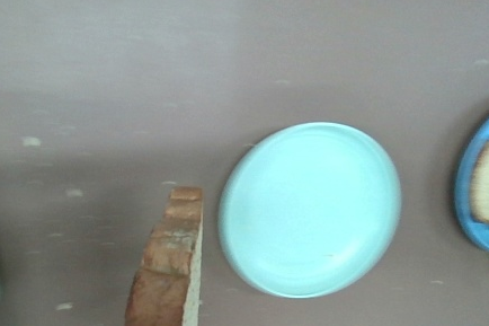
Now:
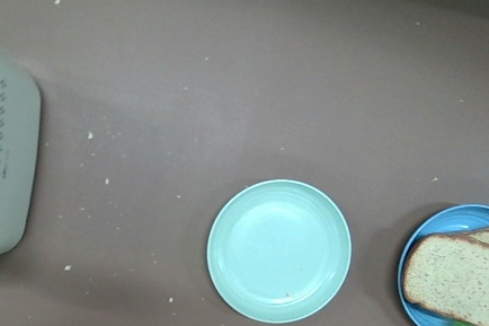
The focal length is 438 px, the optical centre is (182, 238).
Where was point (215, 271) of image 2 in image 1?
[238, 257]
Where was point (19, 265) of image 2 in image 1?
[8, 320]
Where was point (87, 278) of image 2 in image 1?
[92, 308]
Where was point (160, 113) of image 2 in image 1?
[113, 82]
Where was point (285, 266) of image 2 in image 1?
[321, 225]
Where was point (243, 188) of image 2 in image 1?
[248, 149]
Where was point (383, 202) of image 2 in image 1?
[424, 111]
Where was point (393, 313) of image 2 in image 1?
[454, 236]
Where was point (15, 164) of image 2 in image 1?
out of view
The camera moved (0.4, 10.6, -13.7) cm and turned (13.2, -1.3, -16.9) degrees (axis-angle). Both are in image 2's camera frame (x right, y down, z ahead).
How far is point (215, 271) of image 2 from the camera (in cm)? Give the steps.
Match in image 1: (238, 257)
Lens distortion: small
Without the rotation = (238, 257) rotated by (-13.2, 1.3, 16.9) degrees = (227, 378)
Disparity in y = 378 - 271 = 107 px
Pixels from centre = 378 - 238 = 140 px
Depth = (focal length × move down - pixels from centre × move ahead) / disparity = (438 × 10.6 - 140 × (-13.7)) / 107 = (4642.8 - (-1918)) / 107 = 6560.8 / 107 = 61.3 cm
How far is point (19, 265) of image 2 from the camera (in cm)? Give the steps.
Match in image 1: (8, 320)
Lens distortion: small
Without the rotation = (8, 320) rotated by (-13.2, 1.3, 16.9) degrees = (-23, 371)
Disparity in y = 371 - 265 = 106 px
Pixels from centre = 371 - 238 = 133 px
Depth = (focal length × move down - pixels from centre × move ahead) / disparity = (438 × 10.6 - 133 × (-13.7)) / 106 = (4642.8 - (-1822.1)) / 106 = 6464.9 / 106 = 61.0 cm
